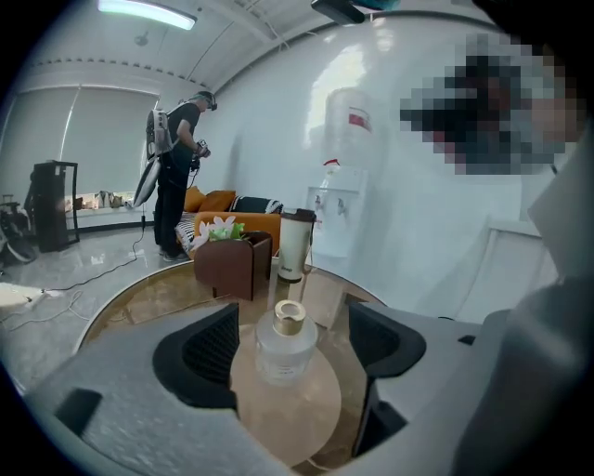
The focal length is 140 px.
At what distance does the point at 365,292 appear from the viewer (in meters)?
0.352

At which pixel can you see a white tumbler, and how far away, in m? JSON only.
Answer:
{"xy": [295, 244], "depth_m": 0.324}

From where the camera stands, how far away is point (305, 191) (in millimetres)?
681

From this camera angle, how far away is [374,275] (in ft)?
2.725

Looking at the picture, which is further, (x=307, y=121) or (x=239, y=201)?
(x=239, y=201)

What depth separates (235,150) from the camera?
152.4 centimetres

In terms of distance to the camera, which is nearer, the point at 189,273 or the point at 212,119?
the point at 189,273

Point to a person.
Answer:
(176,177)

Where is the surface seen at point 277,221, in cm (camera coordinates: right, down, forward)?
(-16.1, -13.1, 113.7)

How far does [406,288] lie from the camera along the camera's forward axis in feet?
2.350

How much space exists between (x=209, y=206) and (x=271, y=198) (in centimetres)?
80.5

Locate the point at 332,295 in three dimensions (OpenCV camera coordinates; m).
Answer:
(0.097, 0.158, 0.360)

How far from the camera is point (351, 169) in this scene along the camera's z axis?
547 millimetres

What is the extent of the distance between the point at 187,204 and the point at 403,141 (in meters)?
2.258

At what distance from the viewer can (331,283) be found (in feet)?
1.338

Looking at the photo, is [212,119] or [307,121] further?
[212,119]

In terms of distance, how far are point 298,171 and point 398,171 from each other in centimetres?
72.1

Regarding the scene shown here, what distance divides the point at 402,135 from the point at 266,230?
1131 millimetres

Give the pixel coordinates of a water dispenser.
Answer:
(339, 209)

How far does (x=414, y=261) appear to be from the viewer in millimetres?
685

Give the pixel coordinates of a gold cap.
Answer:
[289, 321]
